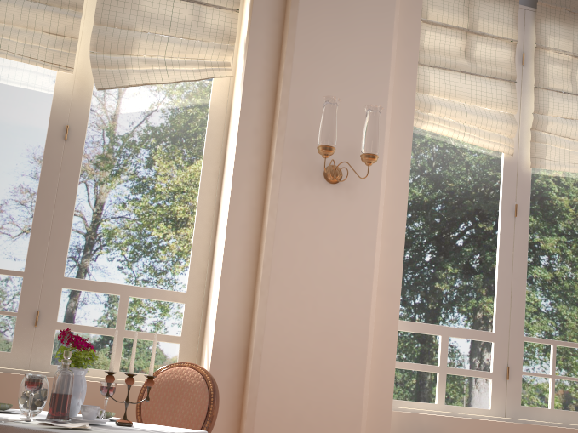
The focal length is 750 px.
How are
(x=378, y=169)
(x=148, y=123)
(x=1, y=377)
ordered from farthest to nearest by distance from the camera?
1. (x=148, y=123)
2. (x=378, y=169)
3. (x=1, y=377)

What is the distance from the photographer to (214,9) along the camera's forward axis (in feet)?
13.8

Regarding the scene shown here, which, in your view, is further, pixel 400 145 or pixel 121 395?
pixel 400 145

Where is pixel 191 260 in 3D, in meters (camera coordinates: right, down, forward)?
(-0.53, 0.24, 4.08)

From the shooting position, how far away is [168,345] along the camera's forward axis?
3973 mm

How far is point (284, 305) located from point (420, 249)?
115cm

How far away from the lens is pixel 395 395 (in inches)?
167

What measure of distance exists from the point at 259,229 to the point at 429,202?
121 centimetres

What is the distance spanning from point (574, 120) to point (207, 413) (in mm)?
3076

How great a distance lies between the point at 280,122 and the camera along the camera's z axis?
3.86 m

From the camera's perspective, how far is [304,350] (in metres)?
3.63

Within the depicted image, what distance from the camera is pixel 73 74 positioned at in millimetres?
4124

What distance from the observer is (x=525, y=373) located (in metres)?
4.46

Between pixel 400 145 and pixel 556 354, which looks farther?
pixel 556 354

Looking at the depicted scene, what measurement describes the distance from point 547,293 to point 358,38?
195cm

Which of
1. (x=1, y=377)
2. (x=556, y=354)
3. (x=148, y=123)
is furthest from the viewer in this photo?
(x=556, y=354)

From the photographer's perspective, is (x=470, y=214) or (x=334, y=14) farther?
(x=470, y=214)

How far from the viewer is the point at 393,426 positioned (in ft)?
13.2

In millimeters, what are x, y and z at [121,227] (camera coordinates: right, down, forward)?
(-895, 60, 4035)

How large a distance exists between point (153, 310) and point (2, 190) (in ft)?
3.24

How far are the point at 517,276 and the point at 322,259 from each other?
148cm

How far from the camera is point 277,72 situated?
159 inches

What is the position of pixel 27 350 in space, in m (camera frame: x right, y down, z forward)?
(-1.32, 0.67, 3.78)
